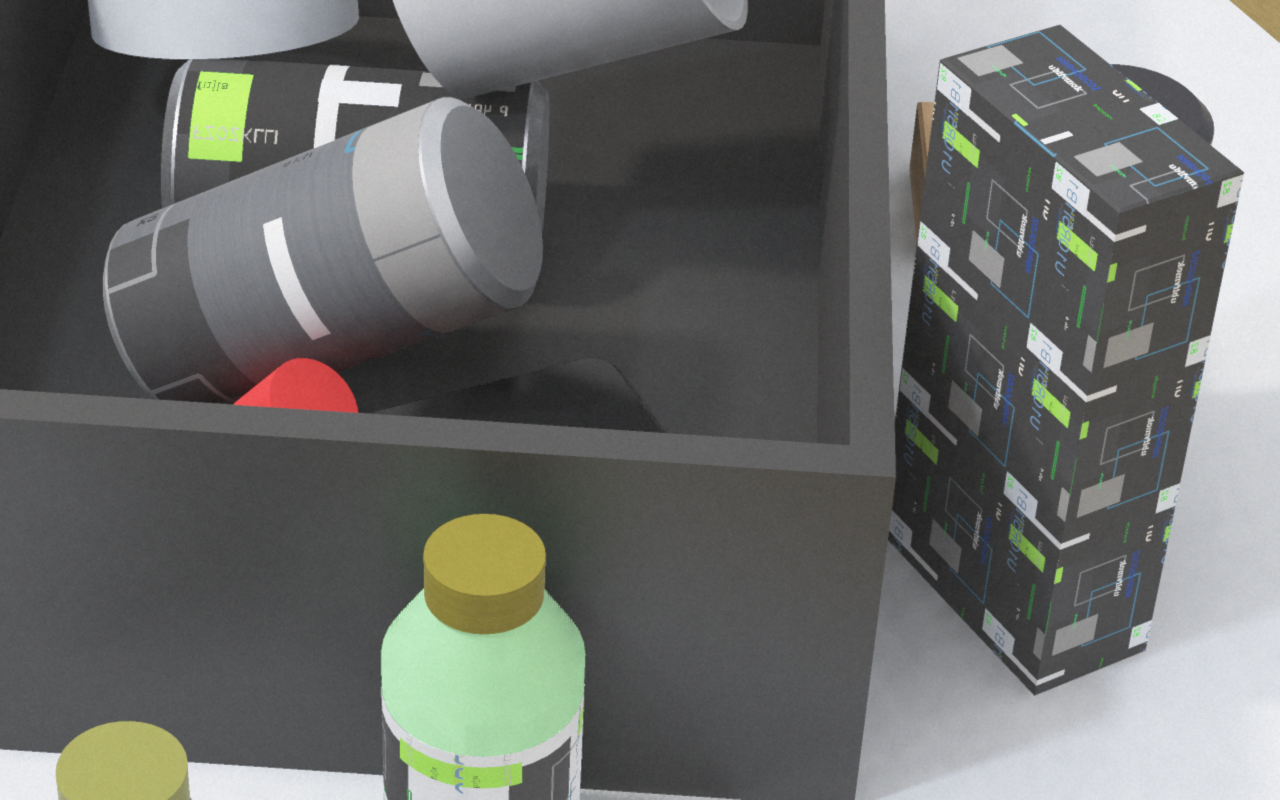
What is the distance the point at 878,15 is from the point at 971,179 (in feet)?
0.42

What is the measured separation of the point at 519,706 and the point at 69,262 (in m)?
0.33

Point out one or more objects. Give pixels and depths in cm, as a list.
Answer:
- box [1054, 350]: 79.3 cm
- bottle [482, 674]: 73.0 cm

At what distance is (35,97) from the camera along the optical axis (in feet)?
3.42

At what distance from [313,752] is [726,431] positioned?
191 millimetres

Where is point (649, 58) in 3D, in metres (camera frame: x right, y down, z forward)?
(0.004, -0.128, 1.108)

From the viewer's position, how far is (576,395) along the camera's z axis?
93.8cm

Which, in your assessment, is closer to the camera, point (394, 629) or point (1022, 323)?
point (394, 629)

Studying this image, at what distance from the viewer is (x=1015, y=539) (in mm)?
840

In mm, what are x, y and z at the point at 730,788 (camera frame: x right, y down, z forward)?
(25, 107, 818)

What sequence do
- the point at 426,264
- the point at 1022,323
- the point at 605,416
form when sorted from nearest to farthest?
1. the point at 1022,323
2. the point at 426,264
3. the point at 605,416

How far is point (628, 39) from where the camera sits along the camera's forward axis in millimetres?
918

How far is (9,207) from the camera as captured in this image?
101.4 centimetres

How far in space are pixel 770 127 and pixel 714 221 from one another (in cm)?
6.4

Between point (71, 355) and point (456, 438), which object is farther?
point (71, 355)

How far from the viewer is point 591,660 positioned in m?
0.79

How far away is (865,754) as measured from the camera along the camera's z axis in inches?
32.91

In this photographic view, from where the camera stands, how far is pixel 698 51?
1114mm
